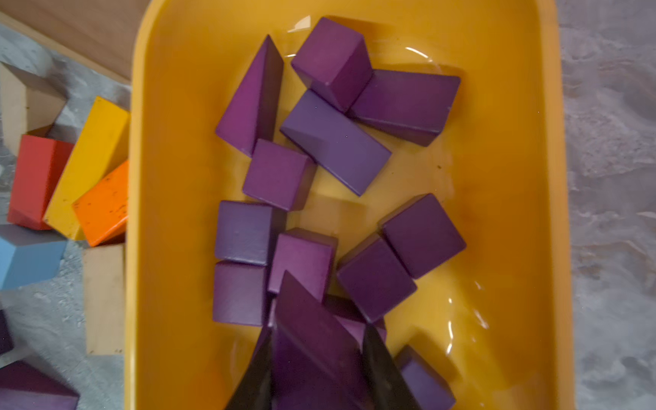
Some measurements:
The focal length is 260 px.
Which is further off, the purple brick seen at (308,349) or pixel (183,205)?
pixel (183,205)
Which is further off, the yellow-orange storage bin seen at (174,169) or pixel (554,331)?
yellow-orange storage bin seen at (174,169)
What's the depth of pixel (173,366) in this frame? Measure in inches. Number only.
4.8
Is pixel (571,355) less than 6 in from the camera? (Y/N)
Y
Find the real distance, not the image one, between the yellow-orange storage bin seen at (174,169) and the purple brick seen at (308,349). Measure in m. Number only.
0.100
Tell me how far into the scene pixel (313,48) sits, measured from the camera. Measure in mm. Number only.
130
